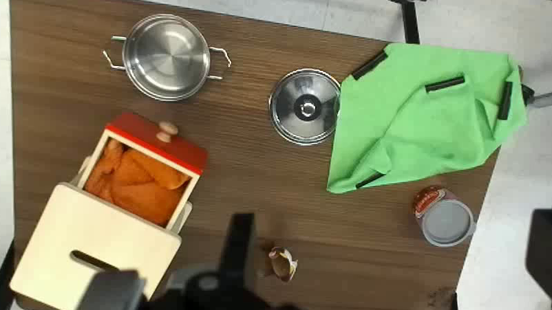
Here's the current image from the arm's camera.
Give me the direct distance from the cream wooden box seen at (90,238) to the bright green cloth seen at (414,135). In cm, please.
about 40.4 cm
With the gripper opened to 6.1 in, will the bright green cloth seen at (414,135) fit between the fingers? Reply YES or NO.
NO
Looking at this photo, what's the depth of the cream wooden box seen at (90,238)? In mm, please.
about 576 mm
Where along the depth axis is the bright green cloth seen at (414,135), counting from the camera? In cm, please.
about 63.1 cm
